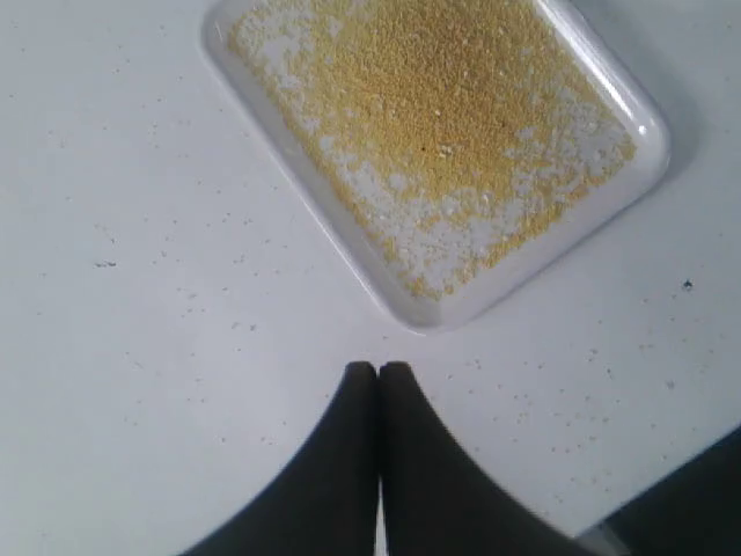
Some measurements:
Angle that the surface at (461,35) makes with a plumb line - 88 deg
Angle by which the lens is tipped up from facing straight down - 9 deg
